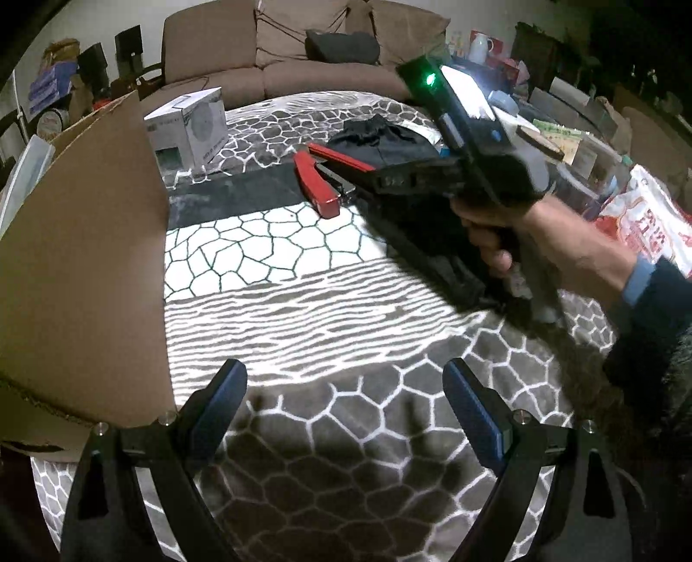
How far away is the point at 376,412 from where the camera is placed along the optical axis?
0.518 feet

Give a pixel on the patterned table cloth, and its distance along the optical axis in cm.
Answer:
(302, 303), 20.1 cm

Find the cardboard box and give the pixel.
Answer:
(86, 242)

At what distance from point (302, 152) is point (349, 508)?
349mm

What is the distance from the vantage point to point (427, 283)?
22.1 centimetres

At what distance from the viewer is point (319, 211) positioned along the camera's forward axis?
0.252m

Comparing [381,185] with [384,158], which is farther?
[384,158]

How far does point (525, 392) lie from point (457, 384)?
0.417ft

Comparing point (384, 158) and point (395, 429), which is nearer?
point (395, 429)

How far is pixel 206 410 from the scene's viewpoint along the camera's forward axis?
0.078m

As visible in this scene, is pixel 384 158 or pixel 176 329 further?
pixel 384 158

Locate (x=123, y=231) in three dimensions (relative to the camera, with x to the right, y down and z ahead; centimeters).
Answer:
(-15.1, -4.0, 13.3)

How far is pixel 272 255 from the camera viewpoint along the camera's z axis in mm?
226

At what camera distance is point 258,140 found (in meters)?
0.357

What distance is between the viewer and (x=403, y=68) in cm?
13.1

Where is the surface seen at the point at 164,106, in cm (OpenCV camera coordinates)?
(-25.5, -26.0, 24.4)

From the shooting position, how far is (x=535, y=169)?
0.112 meters

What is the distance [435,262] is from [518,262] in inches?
2.68

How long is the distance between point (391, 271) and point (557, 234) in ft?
0.453
